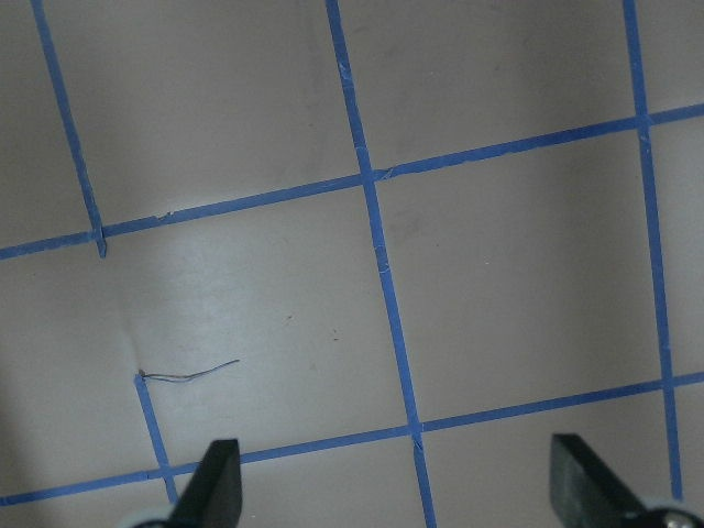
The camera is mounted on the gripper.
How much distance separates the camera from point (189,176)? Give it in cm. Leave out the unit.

44.9

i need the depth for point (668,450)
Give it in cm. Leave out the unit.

48.7

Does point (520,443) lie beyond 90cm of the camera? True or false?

false

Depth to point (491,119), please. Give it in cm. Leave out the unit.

43.6

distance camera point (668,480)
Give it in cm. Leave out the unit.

49.3

